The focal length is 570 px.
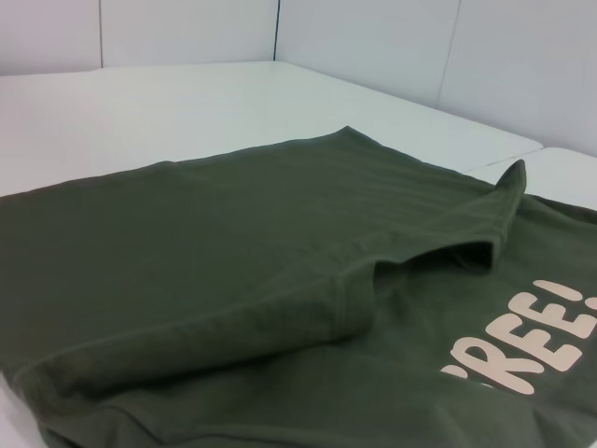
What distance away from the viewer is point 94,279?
378 mm

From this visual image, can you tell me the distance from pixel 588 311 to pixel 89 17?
0.81 metres

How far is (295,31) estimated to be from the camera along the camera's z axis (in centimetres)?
113.9

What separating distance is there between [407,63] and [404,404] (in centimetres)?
79.4

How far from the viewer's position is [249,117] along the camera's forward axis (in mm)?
779

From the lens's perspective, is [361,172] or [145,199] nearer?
[145,199]

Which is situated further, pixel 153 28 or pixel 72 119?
pixel 153 28

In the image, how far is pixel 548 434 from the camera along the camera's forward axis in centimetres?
29.3

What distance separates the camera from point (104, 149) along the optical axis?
1.967ft

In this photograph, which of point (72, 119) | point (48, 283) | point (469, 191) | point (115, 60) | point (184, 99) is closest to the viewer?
point (48, 283)

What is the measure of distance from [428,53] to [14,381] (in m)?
0.85

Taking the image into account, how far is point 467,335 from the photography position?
0.36 m

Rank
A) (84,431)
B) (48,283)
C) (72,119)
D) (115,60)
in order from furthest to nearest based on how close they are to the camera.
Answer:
(115,60)
(72,119)
(48,283)
(84,431)

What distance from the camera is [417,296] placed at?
1.314ft

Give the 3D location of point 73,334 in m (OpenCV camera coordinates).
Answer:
(-0.124, 0.061, 0.324)

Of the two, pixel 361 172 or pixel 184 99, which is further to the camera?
pixel 184 99

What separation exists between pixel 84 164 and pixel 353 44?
2.135 ft

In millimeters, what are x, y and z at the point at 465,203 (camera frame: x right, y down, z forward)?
(172, -24, 568)

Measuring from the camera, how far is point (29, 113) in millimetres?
681

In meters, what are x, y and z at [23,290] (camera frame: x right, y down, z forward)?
(-0.167, 0.039, 0.357)

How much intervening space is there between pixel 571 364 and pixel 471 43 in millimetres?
672

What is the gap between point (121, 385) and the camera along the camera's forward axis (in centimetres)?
28.8

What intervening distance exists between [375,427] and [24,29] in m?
0.80
